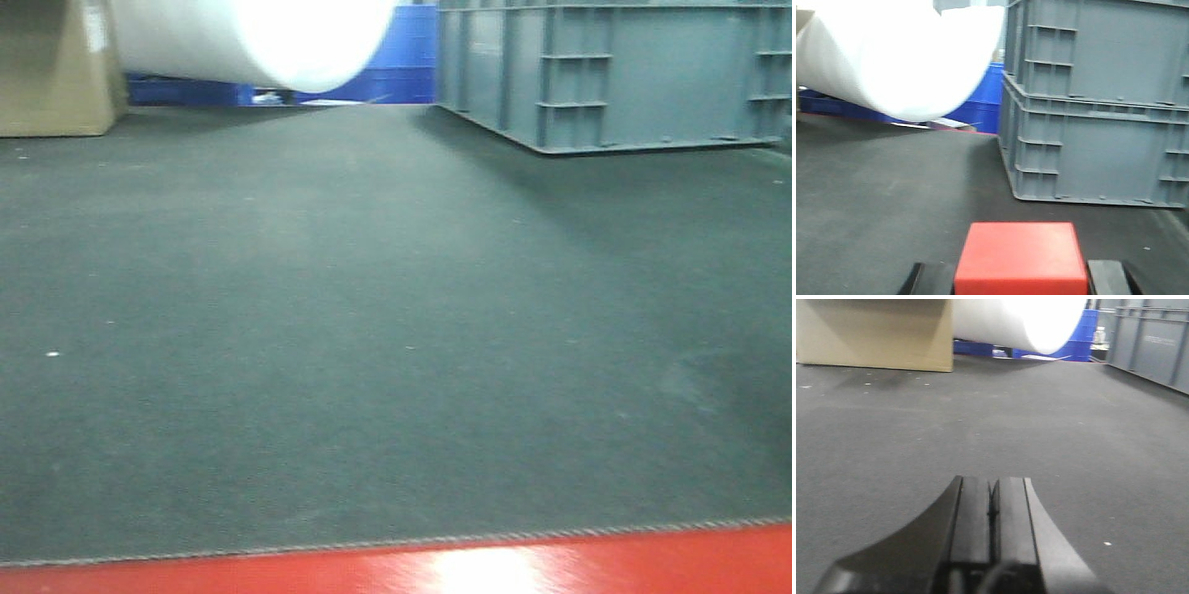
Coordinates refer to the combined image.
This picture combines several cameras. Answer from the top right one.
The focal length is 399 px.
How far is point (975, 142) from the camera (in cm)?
127.7
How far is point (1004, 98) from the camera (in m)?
1.250
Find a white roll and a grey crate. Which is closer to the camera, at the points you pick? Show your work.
White roll: pixel (894, 63), depth ≈ 118.0 cm
Grey crate: pixel (1116, 107), depth ≈ 81.7 cm
Depths: 81.7 < 118.0
Closer to the camera: grey crate
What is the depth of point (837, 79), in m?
1.177
